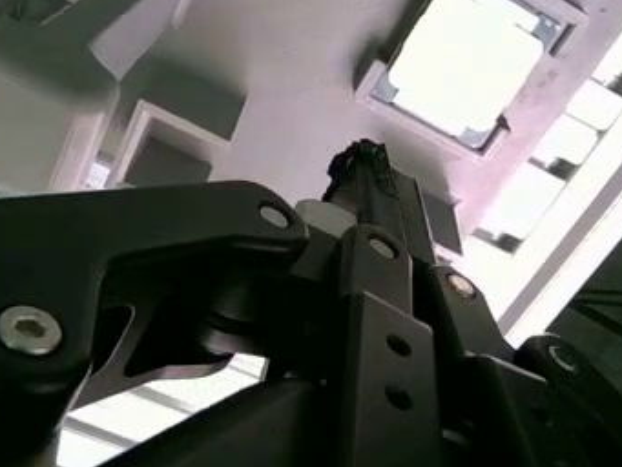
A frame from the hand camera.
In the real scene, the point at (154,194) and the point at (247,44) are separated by 17.0cm, point to point.
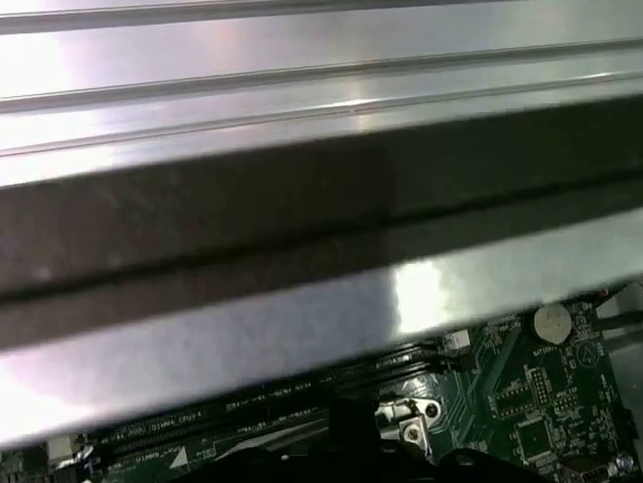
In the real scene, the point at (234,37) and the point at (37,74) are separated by 8.9cm, point to point.
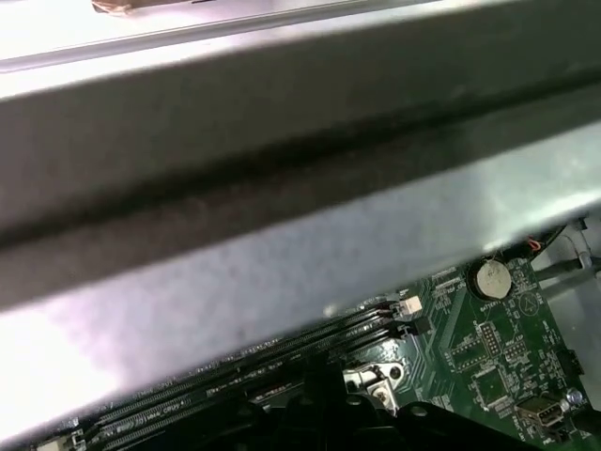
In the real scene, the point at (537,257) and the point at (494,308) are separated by 5.7cm, point to point.
